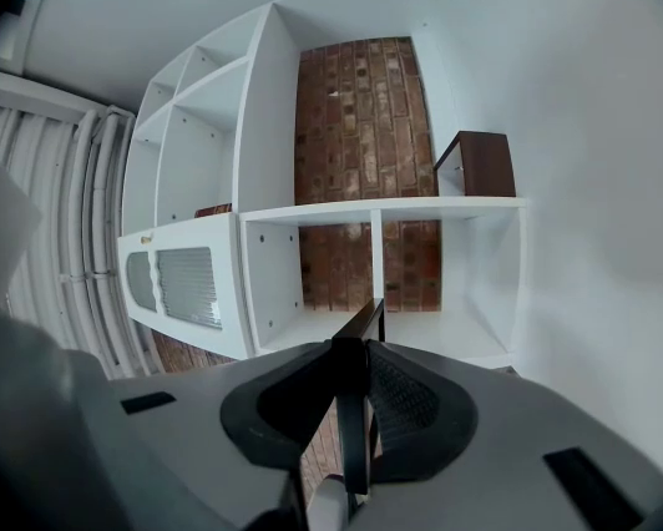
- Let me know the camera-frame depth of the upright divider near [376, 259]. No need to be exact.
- Approximately 11 inches.
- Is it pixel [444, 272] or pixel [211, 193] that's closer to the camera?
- Pixel [444, 272].
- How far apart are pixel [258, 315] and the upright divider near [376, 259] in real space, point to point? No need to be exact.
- Approximately 10 inches.
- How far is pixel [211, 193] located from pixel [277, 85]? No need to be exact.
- Approximately 16 inches.
